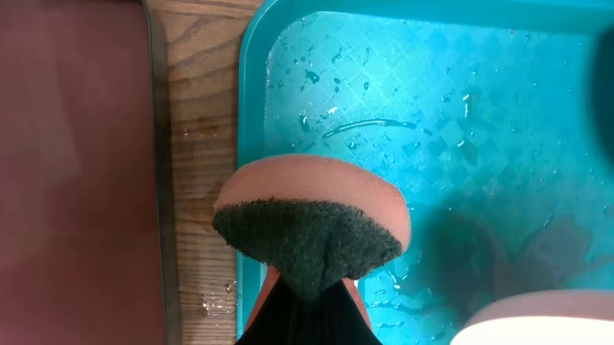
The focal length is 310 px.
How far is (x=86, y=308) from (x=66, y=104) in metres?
0.14

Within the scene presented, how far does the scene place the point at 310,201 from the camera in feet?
0.24

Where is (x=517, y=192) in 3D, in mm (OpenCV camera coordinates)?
(145, 13, 216)

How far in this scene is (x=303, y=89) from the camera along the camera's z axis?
0.19 meters

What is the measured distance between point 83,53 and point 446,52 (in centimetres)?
21.0

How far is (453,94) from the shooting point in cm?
19.5

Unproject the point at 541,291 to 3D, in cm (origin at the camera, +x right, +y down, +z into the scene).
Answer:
(17.9, 9.2, 23.8)

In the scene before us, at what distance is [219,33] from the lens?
0.18m

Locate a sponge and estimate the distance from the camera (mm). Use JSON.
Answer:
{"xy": [312, 216], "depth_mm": 73}

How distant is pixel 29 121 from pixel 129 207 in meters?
0.07

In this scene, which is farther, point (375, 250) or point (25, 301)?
point (25, 301)

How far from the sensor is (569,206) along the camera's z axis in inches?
8.72

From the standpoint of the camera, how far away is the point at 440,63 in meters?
0.19

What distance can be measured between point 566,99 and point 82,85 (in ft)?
0.98

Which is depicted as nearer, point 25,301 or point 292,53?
point 292,53

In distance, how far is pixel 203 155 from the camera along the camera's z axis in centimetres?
19.3

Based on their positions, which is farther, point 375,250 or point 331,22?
point 331,22

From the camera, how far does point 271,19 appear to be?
6.62 inches

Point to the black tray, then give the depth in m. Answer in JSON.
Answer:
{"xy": [78, 144], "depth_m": 0.183}
